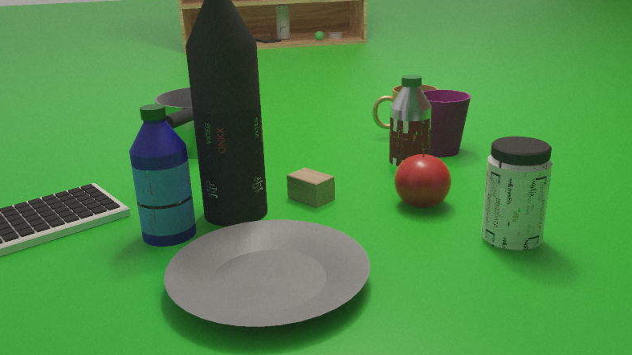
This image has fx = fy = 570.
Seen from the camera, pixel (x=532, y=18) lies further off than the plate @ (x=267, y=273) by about 2.047m.
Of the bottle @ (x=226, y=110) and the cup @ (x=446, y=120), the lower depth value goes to the bottle.
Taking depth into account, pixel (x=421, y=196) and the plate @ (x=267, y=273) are 0.243m apart.
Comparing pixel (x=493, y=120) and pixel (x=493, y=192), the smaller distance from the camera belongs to pixel (x=493, y=192).
